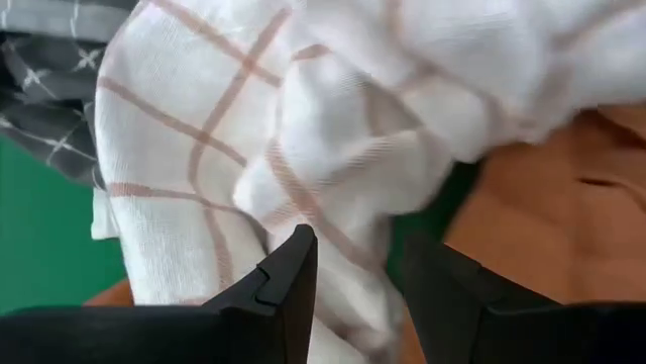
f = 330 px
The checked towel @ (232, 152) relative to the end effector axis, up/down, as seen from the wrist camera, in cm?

Approximately 0.8 cm up.

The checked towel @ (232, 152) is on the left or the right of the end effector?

That's left.

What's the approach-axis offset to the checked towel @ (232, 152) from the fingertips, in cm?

8.9 cm in the pointing direction.

